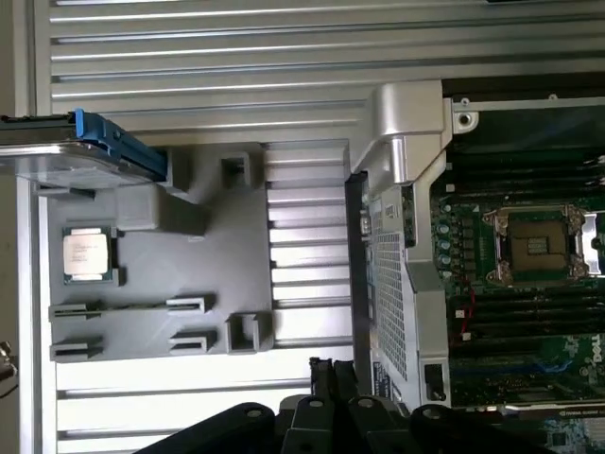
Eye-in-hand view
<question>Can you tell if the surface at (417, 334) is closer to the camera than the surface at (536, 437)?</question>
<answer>Yes</answer>
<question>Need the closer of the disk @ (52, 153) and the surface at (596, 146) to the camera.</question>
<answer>The disk @ (52, 153)</answer>
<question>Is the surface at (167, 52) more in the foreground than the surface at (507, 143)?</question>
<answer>No</answer>
